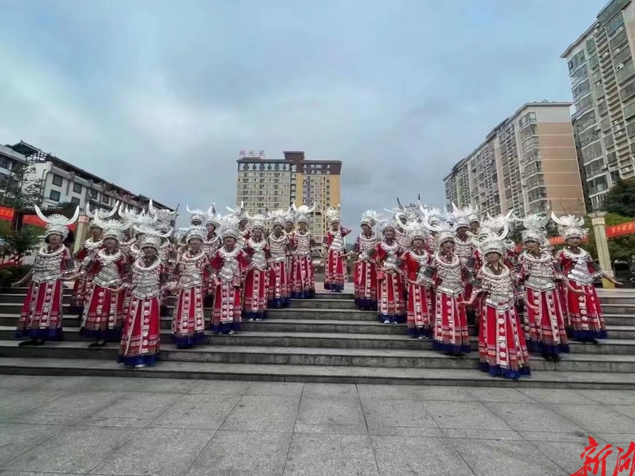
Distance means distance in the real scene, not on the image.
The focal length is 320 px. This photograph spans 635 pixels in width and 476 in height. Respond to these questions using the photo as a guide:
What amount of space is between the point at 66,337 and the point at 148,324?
2.54 metres

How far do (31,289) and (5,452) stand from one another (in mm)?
4066

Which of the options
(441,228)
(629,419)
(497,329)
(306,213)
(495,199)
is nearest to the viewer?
(629,419)

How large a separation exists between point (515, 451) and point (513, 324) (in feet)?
7.82

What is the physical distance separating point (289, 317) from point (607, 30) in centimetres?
5191

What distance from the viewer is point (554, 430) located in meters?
3.75

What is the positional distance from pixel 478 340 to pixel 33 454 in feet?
22.6

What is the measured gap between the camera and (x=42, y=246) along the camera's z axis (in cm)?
637

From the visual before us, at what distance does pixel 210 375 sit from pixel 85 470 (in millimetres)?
2570

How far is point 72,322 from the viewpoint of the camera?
7290 mm

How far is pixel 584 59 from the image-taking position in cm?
4037

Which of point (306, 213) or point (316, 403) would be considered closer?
point (316, 403)

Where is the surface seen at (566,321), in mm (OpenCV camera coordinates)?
(5141, 1701, 6642)

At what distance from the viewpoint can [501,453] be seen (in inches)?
128

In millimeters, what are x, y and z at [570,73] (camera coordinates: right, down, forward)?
(35237, -23036, 43328)

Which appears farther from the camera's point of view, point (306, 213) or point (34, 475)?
point (306, 213)

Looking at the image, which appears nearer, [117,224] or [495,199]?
[117,224]

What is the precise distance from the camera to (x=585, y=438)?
3571mm

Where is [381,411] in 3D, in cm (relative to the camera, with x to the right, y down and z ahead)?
(83, 226, 425)

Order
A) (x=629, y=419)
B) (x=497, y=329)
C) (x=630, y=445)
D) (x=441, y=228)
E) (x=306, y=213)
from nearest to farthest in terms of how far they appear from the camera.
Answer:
(x=630, y=445)
(x=629, y=419)
(x=497, y=329)
(x=441, y=228)
(x=306, y=213)

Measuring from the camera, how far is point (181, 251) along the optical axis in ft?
24.5

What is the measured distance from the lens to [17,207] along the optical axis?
2419 centimetres

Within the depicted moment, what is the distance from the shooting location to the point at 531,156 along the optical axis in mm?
47300
